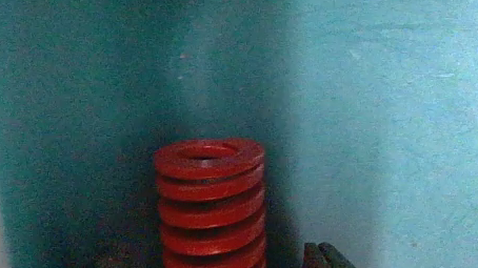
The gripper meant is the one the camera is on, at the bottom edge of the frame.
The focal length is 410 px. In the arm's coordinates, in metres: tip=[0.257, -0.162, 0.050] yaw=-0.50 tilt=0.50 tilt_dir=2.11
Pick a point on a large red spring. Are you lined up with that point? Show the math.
Large red spring: pixel (210, 239)
Where the gripper would land: (228, 246)
Gap right in the image ~ -0.005 m
Gap up in the image ~ 0.002 m
Image right, in the arm's axes = (cos(yaw), sin(yaw)) = (cos(-0.50), sin(-0.50)) = (0.878, -0.479)
Image up, in the arm's axes = (-sin(yaw), cos(yaw)) = (0.479, 0.878)
Move = gap right * image right + gap up * image up = -0.005 * (0.878, -0.479) + 0.002 * (0.479, 0.878) = (-0.003, 0.004) m
Target = tip + move = (0.257, -0.162) + (-0.003, 0.004) = (0.254, -0.158) m
Distance to move = sqrt((-0.003)**2 + 0.004**2) = 0.005 m
Lined up (within 0.02 m)? 0.005 < 0.02, so yes
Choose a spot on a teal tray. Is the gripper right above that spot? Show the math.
Teal tray: pixel (416, 71)
Where the gripper would land: (228, 246)
Gap right in the image ~ 0.039 m
Gap up in the image ~ 0.042 m
Image right, in the arm's axes = (cos(yaw), sin(yaw)) = (cos(-0.50), sin(-0.50)) = (0.878, -0.479)
Image up, in the arm's axes = (-sin(yaw), cos(yaw)) = (0.479, 0.878)
Move = gap right * image right + gap up * image up = 0.039 * (0.878, -0.479) + 0.042 * (0.479, 0.878) = (0.054, 0.018) m
Target = tip + move = (0.257, -0.162) + (0.054, 0.018) = (0.311, -0.144) m
Distance to move = sqrt(0.054**2 + 0.018**2) = 0.057 m
Lined up (within 0.02 m)? 0.057 >= 0.02, so no
